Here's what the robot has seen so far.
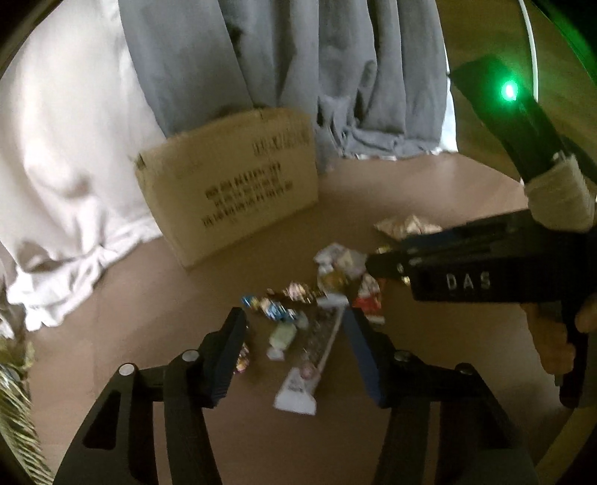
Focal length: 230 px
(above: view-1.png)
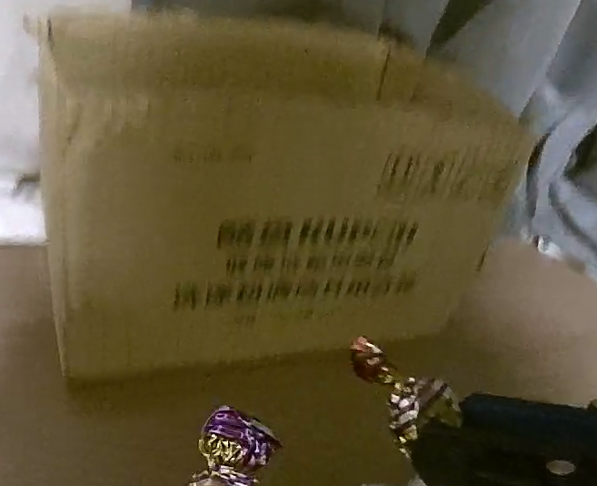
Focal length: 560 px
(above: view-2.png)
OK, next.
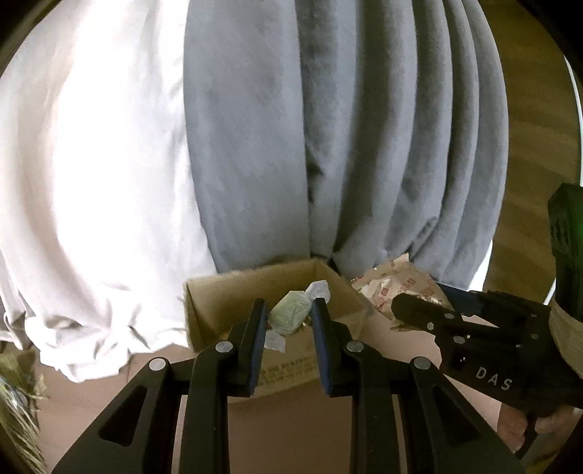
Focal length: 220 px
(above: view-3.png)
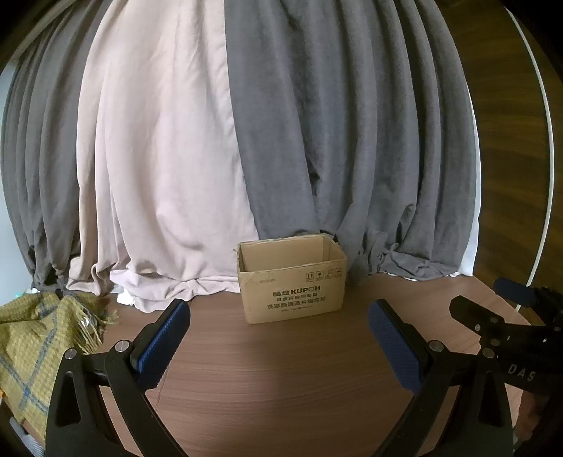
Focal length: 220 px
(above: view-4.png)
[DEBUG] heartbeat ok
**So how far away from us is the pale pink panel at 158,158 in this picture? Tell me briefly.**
About 44.2 cm.

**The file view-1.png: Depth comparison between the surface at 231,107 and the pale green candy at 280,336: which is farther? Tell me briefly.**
The surface at 231,107 is the farther one.

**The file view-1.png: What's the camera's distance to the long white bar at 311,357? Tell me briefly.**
The camera is 17.1 cm from the long white bar at 311,357.

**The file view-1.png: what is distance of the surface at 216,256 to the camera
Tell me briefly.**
29.7 cm or so.

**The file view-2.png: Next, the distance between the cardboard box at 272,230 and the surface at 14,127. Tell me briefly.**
approx 18.7 cm

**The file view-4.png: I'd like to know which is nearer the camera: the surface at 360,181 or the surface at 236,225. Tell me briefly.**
The surface at 360,181 is nearer the lens.

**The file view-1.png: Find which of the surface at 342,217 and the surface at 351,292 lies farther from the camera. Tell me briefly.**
The surface at 342,217 is the farther one.

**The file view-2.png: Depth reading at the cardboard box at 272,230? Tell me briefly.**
Maybe 24.1 cm.

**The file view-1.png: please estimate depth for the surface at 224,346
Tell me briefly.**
That's 8.6 cm.

